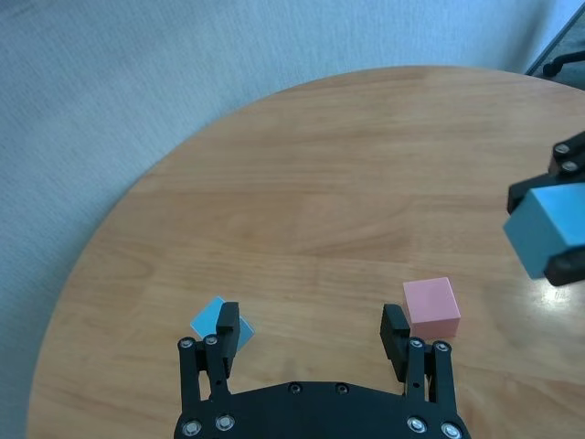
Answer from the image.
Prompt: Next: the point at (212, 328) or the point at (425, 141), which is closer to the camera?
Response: The point at (212, 328) is nearer.

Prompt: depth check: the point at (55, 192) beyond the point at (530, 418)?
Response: yep

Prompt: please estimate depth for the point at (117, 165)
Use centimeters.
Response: Roughly 44.8 centimetres.

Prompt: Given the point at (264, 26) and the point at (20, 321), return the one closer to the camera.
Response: That's the point at (20, 321).

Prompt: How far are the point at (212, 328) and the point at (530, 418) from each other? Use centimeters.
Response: Close to 20.8 centimetres.

